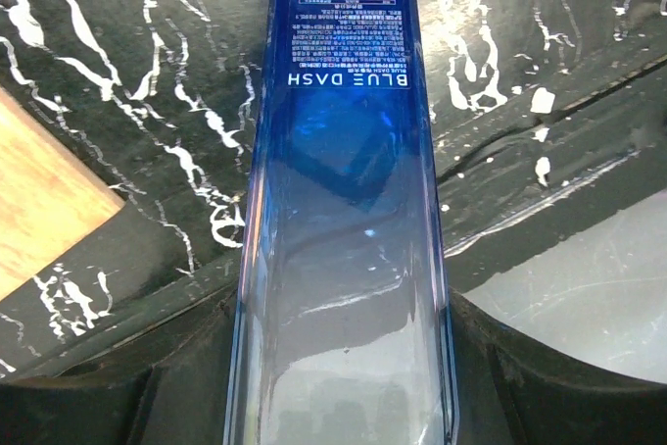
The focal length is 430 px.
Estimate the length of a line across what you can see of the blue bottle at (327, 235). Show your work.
Actual span ~ 5.7 cm
Edge pixels: (246, 235), (440, 235)
Span in pixels = 440 - 246 = 194 px
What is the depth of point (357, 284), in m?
0.12
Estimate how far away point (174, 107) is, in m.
0.27
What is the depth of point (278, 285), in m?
0.12
